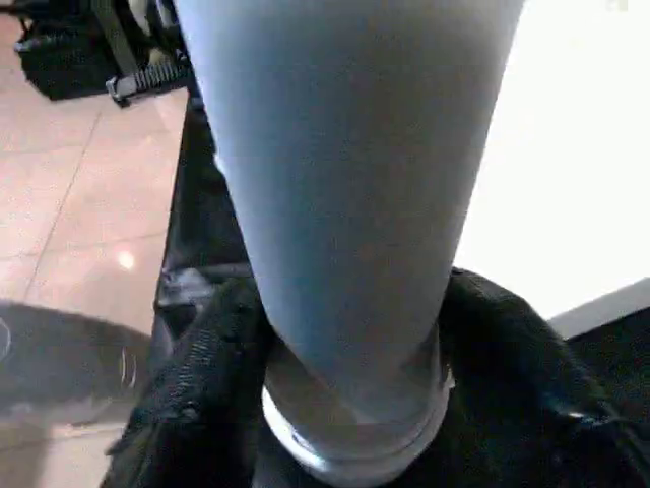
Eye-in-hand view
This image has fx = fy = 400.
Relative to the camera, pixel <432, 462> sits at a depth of 0.137 m.
